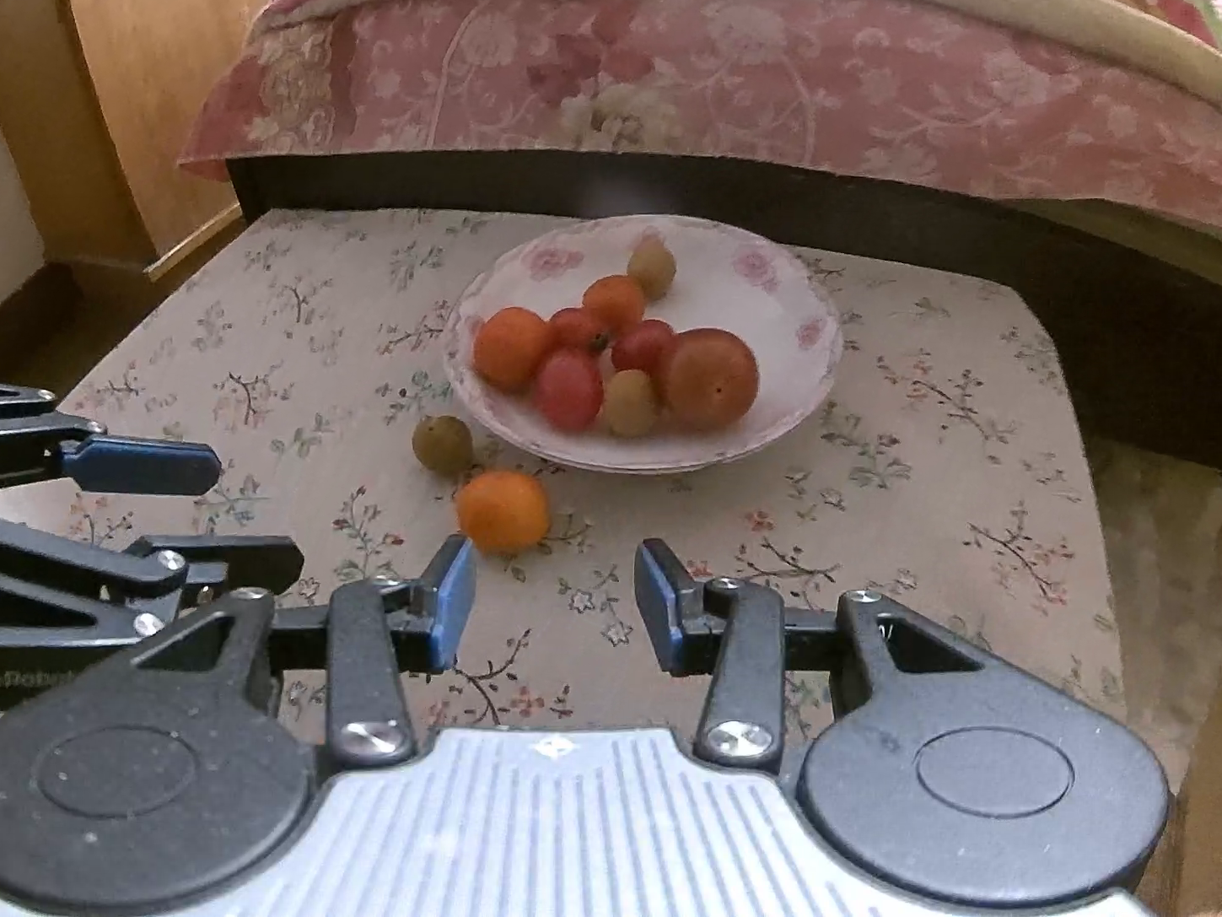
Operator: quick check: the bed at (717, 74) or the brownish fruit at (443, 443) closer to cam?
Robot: the brownish fruit
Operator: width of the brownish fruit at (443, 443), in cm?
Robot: around 2.6 cm
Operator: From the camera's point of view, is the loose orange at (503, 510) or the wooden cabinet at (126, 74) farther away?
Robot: the wooden cabinet
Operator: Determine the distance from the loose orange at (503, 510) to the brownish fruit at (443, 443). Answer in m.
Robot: around 0.051 m
